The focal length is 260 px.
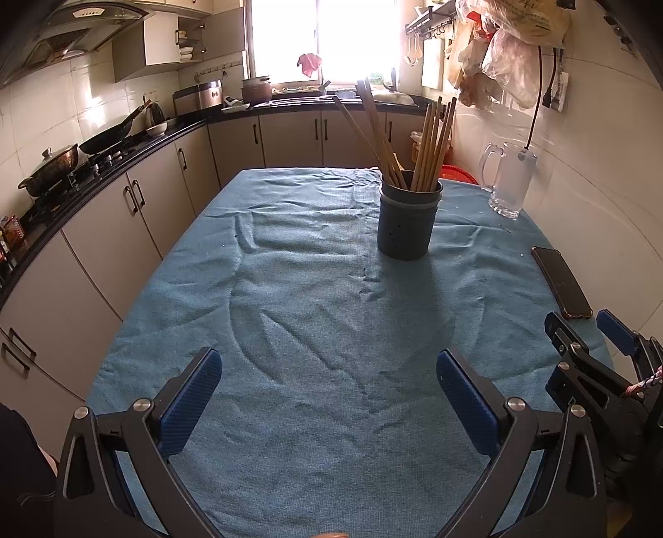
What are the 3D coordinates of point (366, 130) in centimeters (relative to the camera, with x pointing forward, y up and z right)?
(129.8, 84.3, 21.3)

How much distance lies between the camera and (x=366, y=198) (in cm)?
47.1

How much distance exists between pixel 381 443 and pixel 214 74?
7.797 ft

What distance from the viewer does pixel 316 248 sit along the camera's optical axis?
0.36 metres

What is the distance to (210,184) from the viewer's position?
58.14 inches

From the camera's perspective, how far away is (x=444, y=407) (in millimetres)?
197

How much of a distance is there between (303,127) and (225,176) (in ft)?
2.11

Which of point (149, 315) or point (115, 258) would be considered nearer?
point (149, 315)

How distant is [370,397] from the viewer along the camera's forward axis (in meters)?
0.21

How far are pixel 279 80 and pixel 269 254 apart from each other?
2013mm

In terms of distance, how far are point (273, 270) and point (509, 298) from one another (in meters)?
0.33

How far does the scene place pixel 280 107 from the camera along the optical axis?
1.23 meters

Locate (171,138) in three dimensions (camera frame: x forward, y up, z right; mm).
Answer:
(990, 714, -818)

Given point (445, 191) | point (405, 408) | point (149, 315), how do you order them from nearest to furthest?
1. point (405, 408)
2. point (149, 315)
3. point (445, 191)

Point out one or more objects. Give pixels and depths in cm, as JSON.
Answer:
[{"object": "holder", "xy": [408, 222], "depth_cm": 30.1}]

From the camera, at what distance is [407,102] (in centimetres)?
123.6

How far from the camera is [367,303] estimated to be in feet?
0.95

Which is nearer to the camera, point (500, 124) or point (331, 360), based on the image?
point (331, 360)
